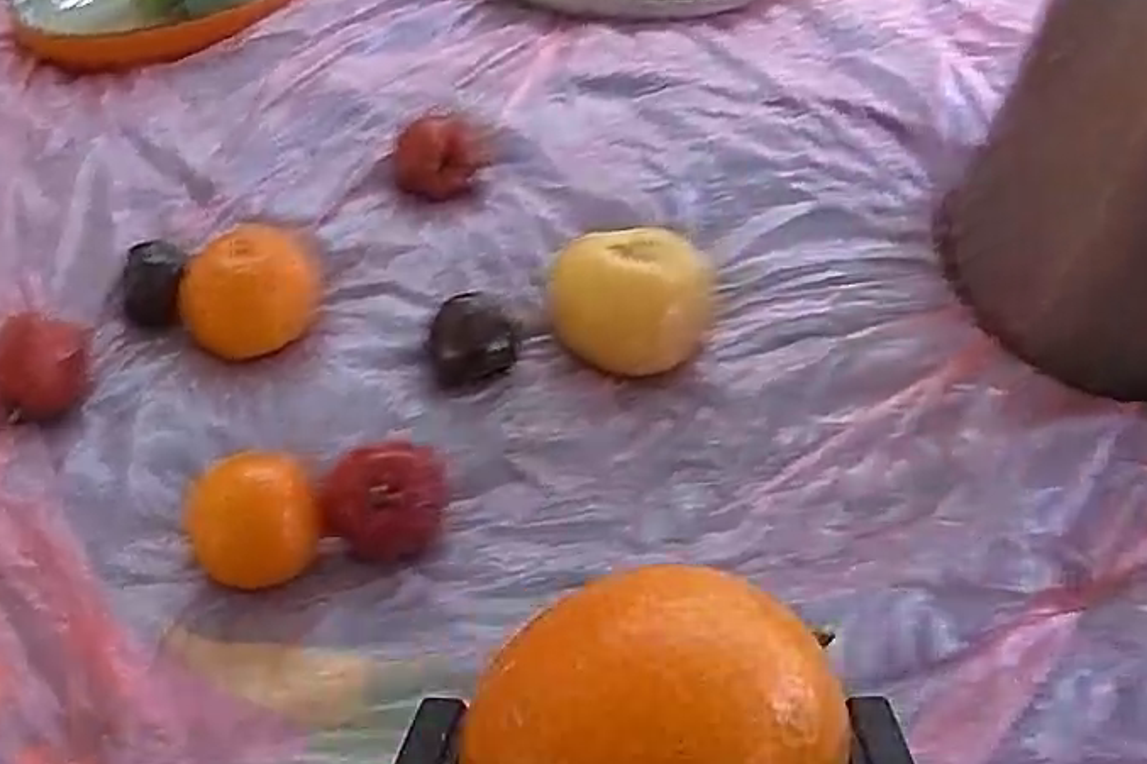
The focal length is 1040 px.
farther object (the yellow apple | the orange @ (653,742)):
the yellow apple
breadth of the yellow apple:
5.1 centimetres
